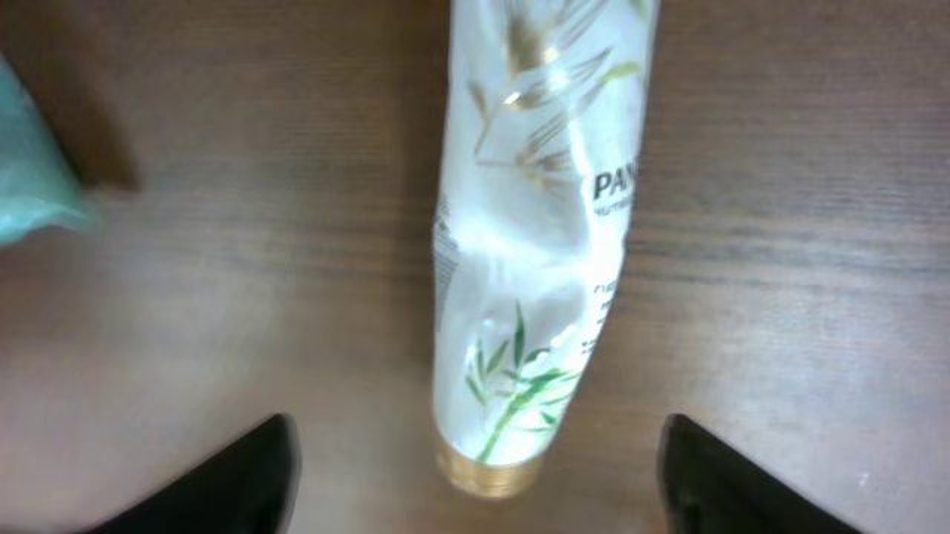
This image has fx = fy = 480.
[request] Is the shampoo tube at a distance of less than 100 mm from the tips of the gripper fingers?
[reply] yes
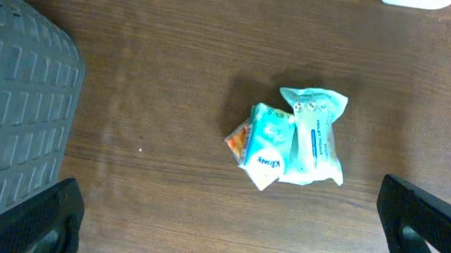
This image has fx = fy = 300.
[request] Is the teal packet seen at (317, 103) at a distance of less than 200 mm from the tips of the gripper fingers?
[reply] no
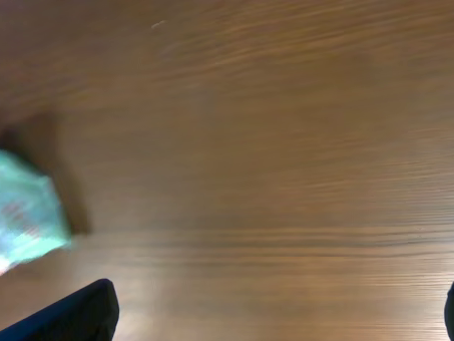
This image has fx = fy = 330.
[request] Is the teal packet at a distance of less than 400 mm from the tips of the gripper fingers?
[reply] yes
